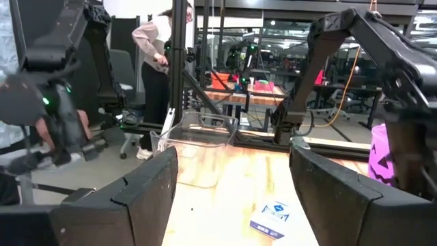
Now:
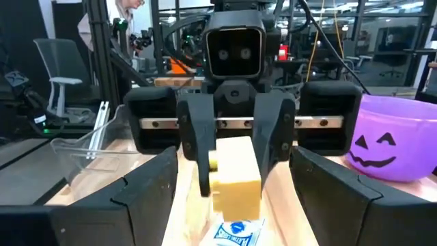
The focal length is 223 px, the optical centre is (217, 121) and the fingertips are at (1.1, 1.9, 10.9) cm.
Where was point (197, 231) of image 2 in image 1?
[248, 208]
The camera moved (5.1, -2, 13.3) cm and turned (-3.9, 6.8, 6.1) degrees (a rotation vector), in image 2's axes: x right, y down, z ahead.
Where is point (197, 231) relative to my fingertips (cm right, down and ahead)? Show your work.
In image 1: (248, 208)
Lens distortion: small
With the camera's turn undone = (248, 208) rotated by (3.9, -6.8, -6.1) degrees = (229, 188)
Shift in y = 188 - 231 = -43 px
Pixels from centre = 188 - 121 = 67 px
Depth = (focal length * move down - pixels from centre * move ahead) / shift = (223 * (-2) - 67 * 13.3) / (-43) = (-446 - 891.1) / (-43) = -1337.1 / (-43) = 31.1 cm
Right of the camera ≈ -2.8 cm
Down from the camera ≈ 15.6 cm
From the fingertips = (right, down, depth) - fingertips = (-2.8, 15.6, 31.1) - (1.1, 1.9, 10.9) = (-3.9, 13.7, 20.2) cm
Is that point where the fingertips would close? no
